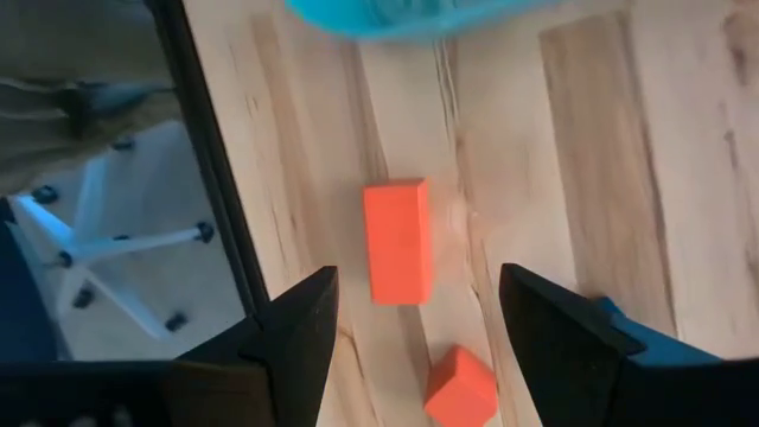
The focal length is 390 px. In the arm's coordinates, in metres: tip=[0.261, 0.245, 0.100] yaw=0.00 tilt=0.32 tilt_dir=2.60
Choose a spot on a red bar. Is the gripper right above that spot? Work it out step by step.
Red bar: pixel (397, 241)
Spot straight below the gripper: (457, 212)
Gap right in the picture: about -0.024 m
Gap up in the picture: about -0.008 m
Picture right, in the arm's axes = (cos(yaw), sin(yaw)) = (cos(0.00), sin(0.00)) = (1.000, 0.000)
Picture up, in the arm's axes = (-sin(yaw), cos(yaw)) = (0.000, 1.000)
Move = gap right * picture right + gap up * picture up = -0.024 * (1.000, 0.000) + (-0.008) * (0.000, 1.000) = (-0.024, -0.008) m
Goal = tip + move = (0.261, 0.245) + (-0.024, -0.008) = (0.237, 0.237) m
Length of the move = sqrt((-0.024)^2 + (-0.008)^2) = 0.025 m
Lined up (within 0.02 m)? 0.025 >= 0.02, so no
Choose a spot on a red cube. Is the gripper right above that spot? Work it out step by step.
Red cube: pixel (460, 386)
Spot straight below the gripper: (457, 212)
Gap right in the picture: about 0.008 m
Gap up in the picture: about -0.087 m
Picture right, in the arm's axes = (cos(yaw), sin(yaw)) = (cos(0.00), sin(0.00)) = (1.000, 0.000)
Picture up, in the arm's axes = (-sin(yaw), cos(yaw)) = (0.000, 1.000)
Move = gap right * picture right + gap up * picture up = 0.008 * (1.000, 0.000) + (-0.087) * (0.000, 1.000) = (0.008, -0.087) m
Goal = tip + move = (0.261, 0.245) + (0.008, -0.087) = (0.269, 0.158) m
Length of the move = sqrt(0.008^2 + (-0.087)^2) = 0.087 m
Lined up (within 0.02 m)? 0.087 >= 0.02, so no
